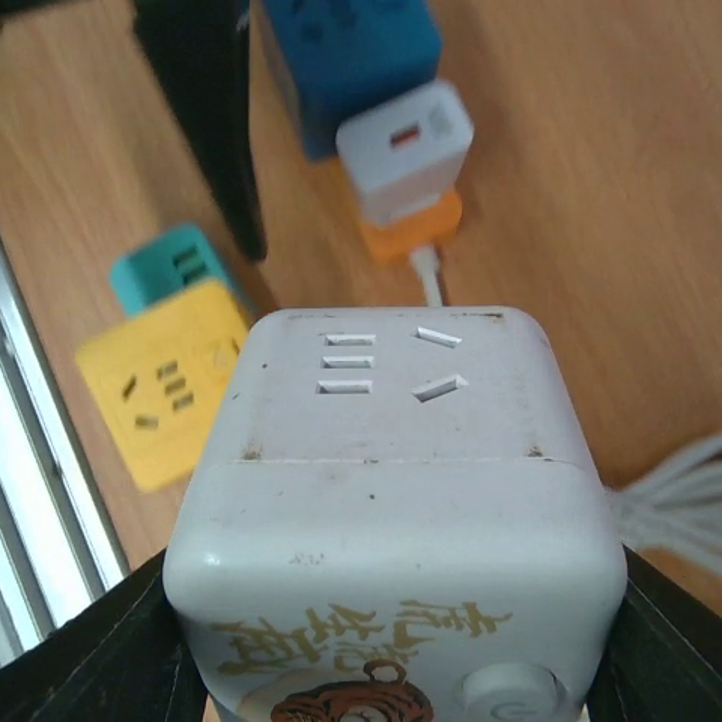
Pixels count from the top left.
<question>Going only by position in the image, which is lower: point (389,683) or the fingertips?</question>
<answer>Point (389,683) is lower in the image.</answer>
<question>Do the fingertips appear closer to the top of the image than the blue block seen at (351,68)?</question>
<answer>No.</answer>
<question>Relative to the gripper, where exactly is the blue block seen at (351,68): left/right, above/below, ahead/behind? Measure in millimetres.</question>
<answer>17 millimeters to the left, 73 millimeters up and 171 millimeters forward from the fingertips.</answer>
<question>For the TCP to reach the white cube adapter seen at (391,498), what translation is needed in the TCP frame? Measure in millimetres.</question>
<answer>Move the gripper 0 millimeters to the left, 25 millimeters up and 14 millimeters back.</answer>
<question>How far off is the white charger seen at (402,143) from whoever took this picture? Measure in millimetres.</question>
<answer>Estimated at 228 millimeters.</answer>
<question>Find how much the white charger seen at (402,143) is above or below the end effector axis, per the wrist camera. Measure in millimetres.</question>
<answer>Just 47 millimeters up.</answer>
